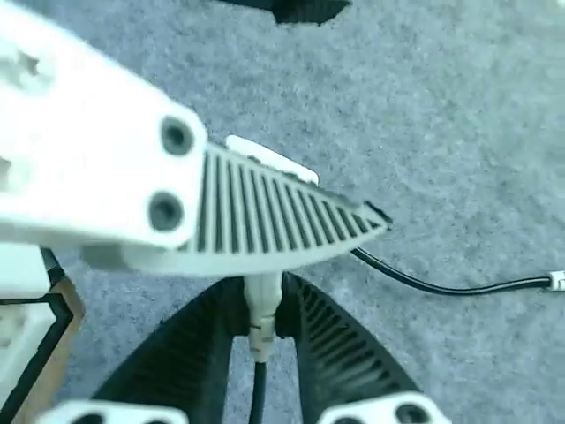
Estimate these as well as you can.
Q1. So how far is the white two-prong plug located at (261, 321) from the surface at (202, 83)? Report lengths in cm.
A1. approx. 14.2 centimetres

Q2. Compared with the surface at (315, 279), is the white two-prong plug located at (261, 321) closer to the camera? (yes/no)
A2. yes

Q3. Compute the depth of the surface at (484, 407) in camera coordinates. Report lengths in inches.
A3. approx. 7.3 inches

